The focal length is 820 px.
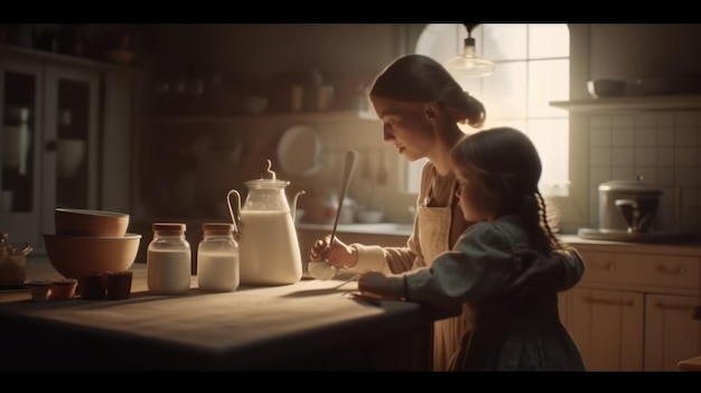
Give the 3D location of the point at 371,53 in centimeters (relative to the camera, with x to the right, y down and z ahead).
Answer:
(11, -77, 439)

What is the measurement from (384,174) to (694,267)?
69.8 inches

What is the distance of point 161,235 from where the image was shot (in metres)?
1.56

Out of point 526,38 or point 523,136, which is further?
point 526,38

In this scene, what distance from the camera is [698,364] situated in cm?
135

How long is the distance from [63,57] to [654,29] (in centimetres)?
299

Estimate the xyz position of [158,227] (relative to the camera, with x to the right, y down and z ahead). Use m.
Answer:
(-0.37, 0.06, 1.56)

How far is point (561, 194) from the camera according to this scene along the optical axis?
387cm

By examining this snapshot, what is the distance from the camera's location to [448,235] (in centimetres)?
183

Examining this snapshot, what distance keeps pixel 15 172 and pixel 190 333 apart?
3487 mm

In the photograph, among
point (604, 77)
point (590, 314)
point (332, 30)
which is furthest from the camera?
point (332, 30)

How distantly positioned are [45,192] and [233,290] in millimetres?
3114

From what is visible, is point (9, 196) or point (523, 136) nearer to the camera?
point (523, 136)

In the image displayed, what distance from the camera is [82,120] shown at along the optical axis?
461 cm

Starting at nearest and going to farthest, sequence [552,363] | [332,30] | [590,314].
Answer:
[552,363], [590,314], [332,30]

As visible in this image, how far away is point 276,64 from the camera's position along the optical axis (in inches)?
190

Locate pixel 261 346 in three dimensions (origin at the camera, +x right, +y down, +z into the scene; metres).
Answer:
(-0.12, 0.20, 1.09)

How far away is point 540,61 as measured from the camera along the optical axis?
4.05 meters

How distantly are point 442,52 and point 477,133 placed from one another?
2.94m

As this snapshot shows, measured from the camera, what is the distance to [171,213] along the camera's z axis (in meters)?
5.02

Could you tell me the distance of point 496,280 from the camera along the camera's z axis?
1397 mm

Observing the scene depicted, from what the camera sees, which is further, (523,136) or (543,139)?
(543,139)

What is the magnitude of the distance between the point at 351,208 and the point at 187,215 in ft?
4.00
